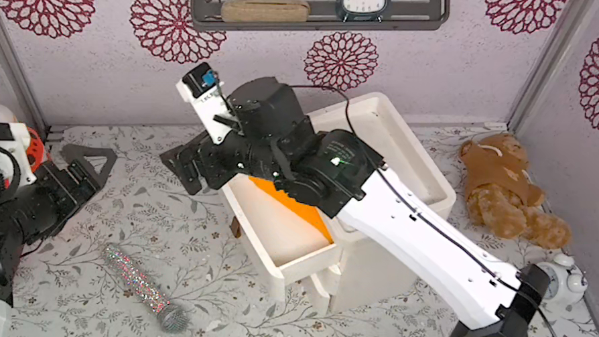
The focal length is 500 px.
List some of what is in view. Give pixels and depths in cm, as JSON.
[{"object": "glitter silver microphone", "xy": [174, 319], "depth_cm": 87.5}, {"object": "brown teddy bear", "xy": [502, 199], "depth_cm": 97.6}]
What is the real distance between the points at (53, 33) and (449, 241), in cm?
93.3
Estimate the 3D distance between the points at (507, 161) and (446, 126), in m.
0.210
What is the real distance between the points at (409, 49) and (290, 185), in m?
0.747
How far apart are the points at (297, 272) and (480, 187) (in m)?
0.500
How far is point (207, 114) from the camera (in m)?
0.606
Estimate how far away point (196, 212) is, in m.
1.083
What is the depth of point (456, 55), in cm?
113.7
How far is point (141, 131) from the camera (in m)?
1.242
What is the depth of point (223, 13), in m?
0.916
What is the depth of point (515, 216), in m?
0.923
